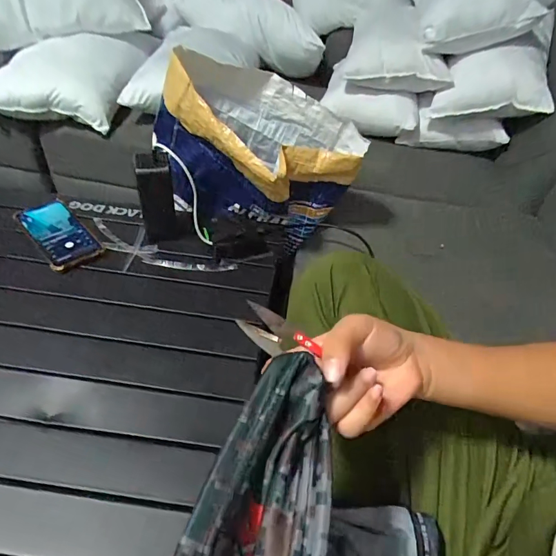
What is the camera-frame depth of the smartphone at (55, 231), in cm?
63.6
